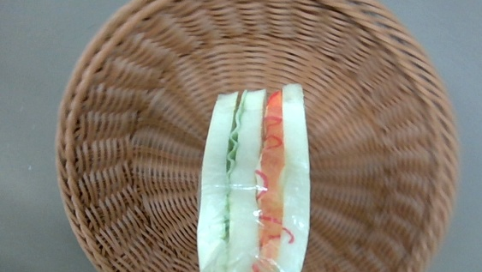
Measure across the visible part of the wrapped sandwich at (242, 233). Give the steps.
Actual size ~ 4.4 cm
Edges: (198, 232), (307, 236)
Size in the image = sqrt((307 - 198)**2 + (236 - 232)**2) = 109 px
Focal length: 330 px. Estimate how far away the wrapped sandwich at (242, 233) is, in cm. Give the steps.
Distance = focal length * actual size / size in the image = 330 * 4.4 / 109 = 13.3 cm
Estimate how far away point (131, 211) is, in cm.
29.2
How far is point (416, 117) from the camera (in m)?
0.234
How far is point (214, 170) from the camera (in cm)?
14.1
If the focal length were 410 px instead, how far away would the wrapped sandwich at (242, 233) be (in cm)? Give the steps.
Distance = focal length * actual size / size in the image = 410 * 4.4 / 109 = 16.6 cm
